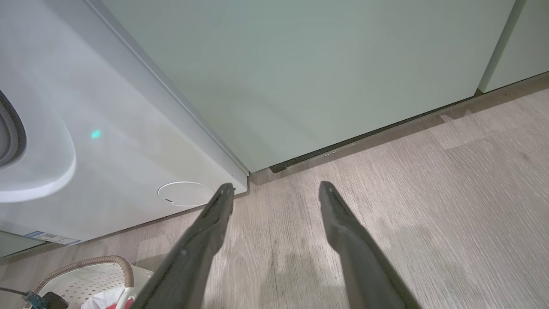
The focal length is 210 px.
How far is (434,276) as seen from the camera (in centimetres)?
29.3

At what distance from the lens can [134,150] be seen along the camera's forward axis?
30.2 cm

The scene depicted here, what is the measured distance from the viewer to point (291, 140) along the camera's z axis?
0.345 meters

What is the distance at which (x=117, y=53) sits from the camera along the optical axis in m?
0.208

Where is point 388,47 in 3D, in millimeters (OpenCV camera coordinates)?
(134, -124, 242)

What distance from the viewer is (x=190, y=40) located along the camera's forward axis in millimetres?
200

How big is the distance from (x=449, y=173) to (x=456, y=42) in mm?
225

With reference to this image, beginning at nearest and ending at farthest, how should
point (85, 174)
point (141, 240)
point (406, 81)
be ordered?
point (406, 81) < point (85, 174) < point (141, 240)

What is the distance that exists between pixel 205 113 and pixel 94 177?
0.787ft

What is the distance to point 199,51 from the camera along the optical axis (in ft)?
0.691

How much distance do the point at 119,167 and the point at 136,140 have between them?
8.1cm

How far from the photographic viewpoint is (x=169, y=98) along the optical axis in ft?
0.860

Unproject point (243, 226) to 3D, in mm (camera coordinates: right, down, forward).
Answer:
(-66, 155, 445)

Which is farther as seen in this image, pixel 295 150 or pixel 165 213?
pixel 165 213

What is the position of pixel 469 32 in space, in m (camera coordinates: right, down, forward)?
(0.236, -0.147, 0.241)

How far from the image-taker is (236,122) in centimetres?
29.6

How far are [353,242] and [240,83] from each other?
0.719 feet

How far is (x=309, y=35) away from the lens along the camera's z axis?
0.216m

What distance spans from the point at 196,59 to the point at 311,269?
357 mm

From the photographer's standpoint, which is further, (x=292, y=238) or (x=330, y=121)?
(x=292, y=238)

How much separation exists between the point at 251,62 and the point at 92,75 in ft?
0.533

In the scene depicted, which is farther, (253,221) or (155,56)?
(253,221)

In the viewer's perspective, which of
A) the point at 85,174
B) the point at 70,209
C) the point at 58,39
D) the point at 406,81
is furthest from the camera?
the point at 70,209
